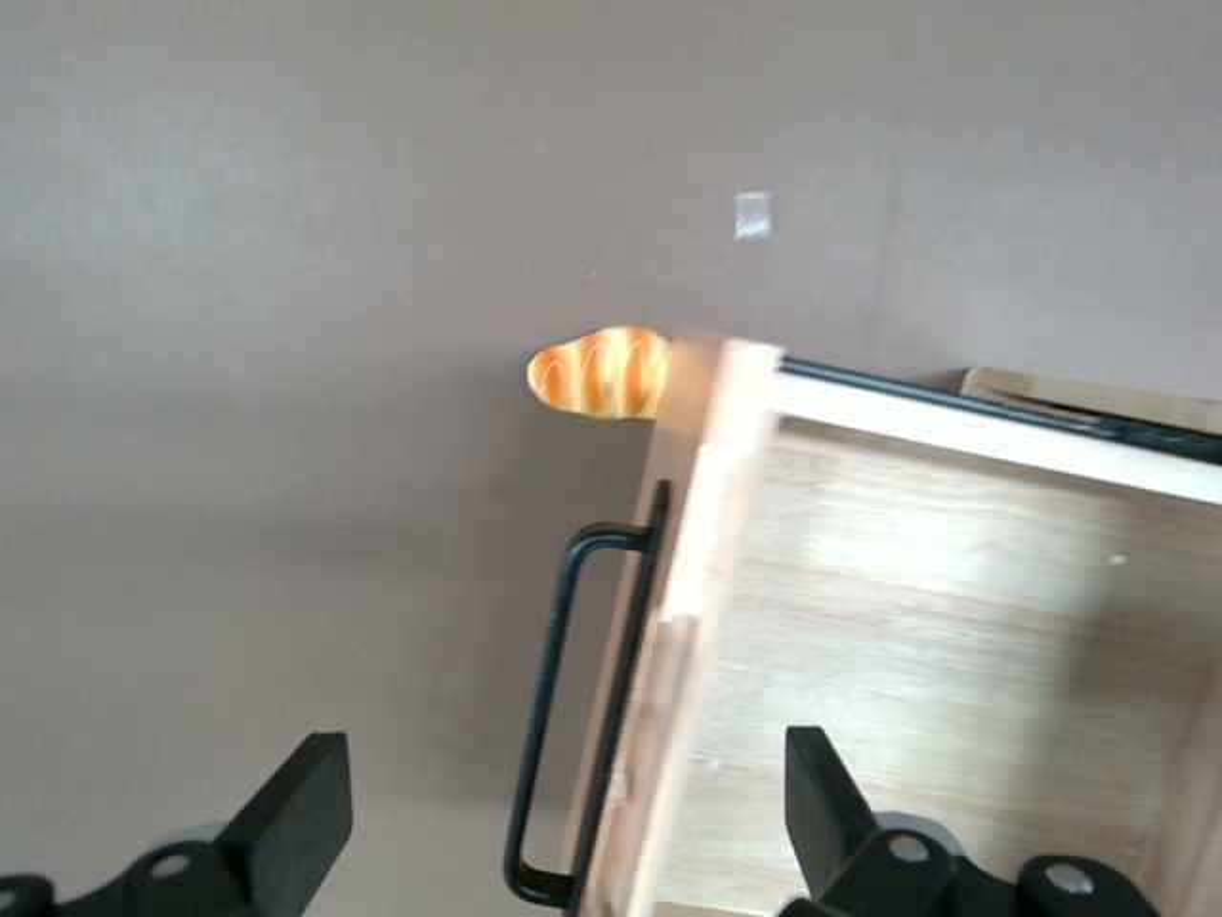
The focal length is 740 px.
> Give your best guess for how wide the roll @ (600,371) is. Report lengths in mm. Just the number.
58
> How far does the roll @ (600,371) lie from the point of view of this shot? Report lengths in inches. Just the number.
19.4
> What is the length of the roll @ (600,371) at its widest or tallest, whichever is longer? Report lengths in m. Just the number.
0.094
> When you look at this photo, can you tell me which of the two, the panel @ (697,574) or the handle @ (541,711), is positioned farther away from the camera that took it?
handle
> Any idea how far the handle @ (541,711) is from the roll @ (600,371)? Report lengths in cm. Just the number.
25.4
